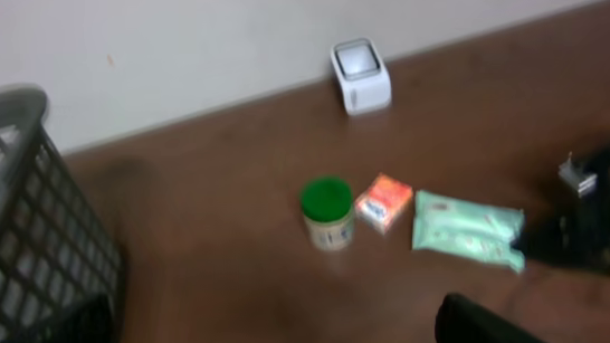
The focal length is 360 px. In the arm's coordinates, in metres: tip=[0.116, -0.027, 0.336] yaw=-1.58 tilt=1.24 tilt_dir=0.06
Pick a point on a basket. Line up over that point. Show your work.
Basket: pixel (16, 256)
Where the gripper would land: below the image
Gap right in the image ≈ -0.241 m
Gap up in the image ≈ 0.123 m
Image right, in the arm's axes = (cos(yaw), sin(yaw)) = (cos(-1.58), sin(-1.58)) = (-0.009, -1.000)
Image up, in the arm's axes = (-sin(yaw), cos(yaw)) = (1.000, -0.009)
Move = gap right × image right + gap up × image up = -0.241 × (-0.009, -1.000) + 0.123 × (1.000, -0.009) = (0.125, 0.240) m
New position = tip + move = (0.116, -0.027) + (0.125, 0.240) = (0.241, 0.213) m
Length of the move = √(0.125² + 0.240²) = 0.271 m
Already lined up (within 0.02 m)? 0.271 ≥ 0.02, so no
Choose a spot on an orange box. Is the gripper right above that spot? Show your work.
Orange box: pixel (381, 203)
Where the gripper would land: below the image
Gap right in the image ≈ 0.095 m
Gap up in the image ≈ 0.292 m
Image right, in the arm's axes = (cos(yaw), sin(yaw)) = (cos(-1.58), sin(-1.58)) = (-0.009, -1.000)
Image up, in the arm's axes = (-sin(yaw), cos(yaw)) = (1.000, -0.009)
Move = gap right × image right + gap up × image up = 0.095 × (-0.009, -1.000) + 0.292 × (1.000, -0.009) = (0.291, -0.098) m
New position = tip + move = (0.116, -0.027) + (0.291, -0.098) = (0.407, -0.125) m
Length of the move = √(0.291² + (-0.098)²) = 0.307 m
Lined up (within 0.02 m)? 0.307 ≥ 0.02, so no
